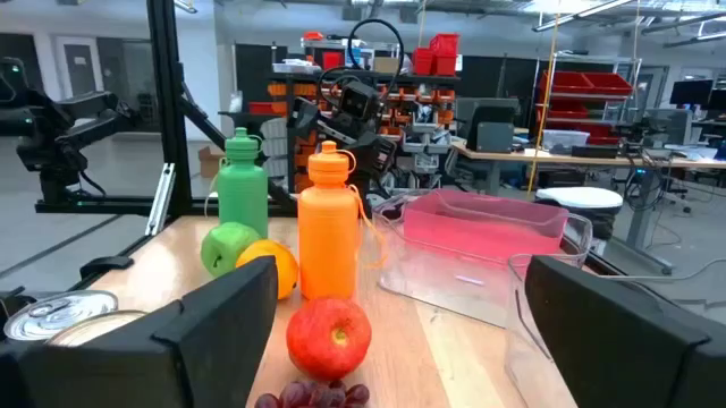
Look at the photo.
Question: The green bottle at pixel <243, 176> and the orange bottle at pixel <329, 200>: which one is farther from the gripper's fingertips?
A. the green bottle
B. the orange bottle
Answer: A

Question: Out of reach or not: with a 11 centimeters straight-line reach from the fingertips, is the red apple at pixel <329, 328> out of reach?
A. No
B. Yes
Answer: B

